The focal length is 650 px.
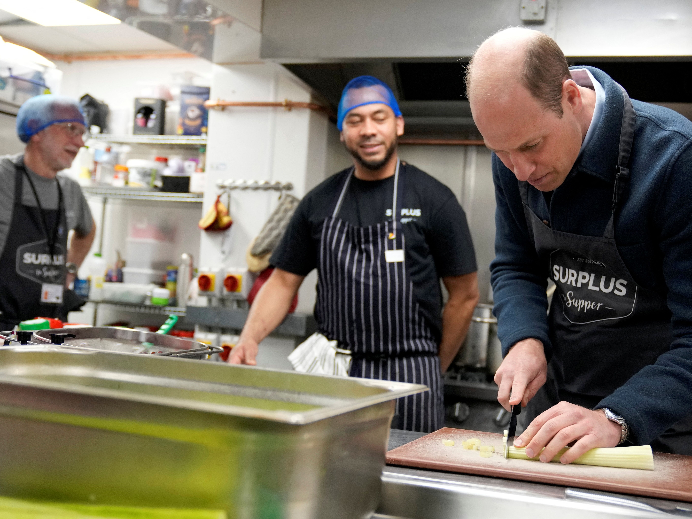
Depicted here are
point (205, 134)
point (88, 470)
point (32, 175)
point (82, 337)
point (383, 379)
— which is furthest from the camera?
point (205, 134)

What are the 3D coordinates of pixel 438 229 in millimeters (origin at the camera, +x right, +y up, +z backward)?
(304, 100, -2141)

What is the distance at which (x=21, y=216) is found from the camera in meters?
2.60

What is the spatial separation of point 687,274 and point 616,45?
1.22m

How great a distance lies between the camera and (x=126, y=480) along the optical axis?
62 cm

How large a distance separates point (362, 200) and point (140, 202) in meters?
2.11

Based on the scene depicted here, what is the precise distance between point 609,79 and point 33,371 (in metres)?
1.09

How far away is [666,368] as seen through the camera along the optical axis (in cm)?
102

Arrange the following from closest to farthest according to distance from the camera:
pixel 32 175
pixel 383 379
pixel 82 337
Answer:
1. pixel 82 337
2. pixel 383 379
3. pixel 32 175

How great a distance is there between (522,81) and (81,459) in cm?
81

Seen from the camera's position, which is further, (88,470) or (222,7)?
(222,7)

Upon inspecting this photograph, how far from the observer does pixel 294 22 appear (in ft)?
7.61

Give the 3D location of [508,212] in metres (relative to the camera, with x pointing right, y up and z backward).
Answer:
(0.36, 0.10, -1.44)

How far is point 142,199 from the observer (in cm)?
388

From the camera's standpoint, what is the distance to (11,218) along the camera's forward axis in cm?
257

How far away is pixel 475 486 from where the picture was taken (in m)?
0.81

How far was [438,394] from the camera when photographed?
2.09 meters

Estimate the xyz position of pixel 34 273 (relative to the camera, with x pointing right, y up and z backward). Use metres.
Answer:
(-1.23, -0.05, -2.61)

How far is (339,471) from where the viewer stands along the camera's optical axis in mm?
634

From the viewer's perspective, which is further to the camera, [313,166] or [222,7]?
[313,166]

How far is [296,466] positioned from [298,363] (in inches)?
63.4

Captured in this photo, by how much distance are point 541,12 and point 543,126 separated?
1200 mm

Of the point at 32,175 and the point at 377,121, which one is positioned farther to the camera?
the point at 32,175
